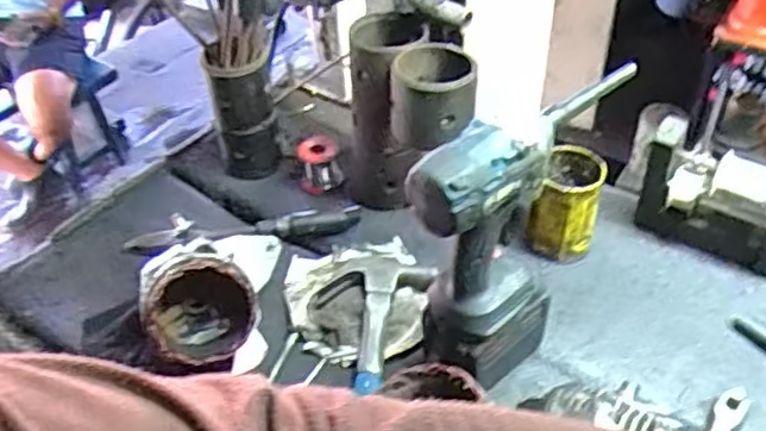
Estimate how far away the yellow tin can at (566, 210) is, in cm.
86.3
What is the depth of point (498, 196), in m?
0.658
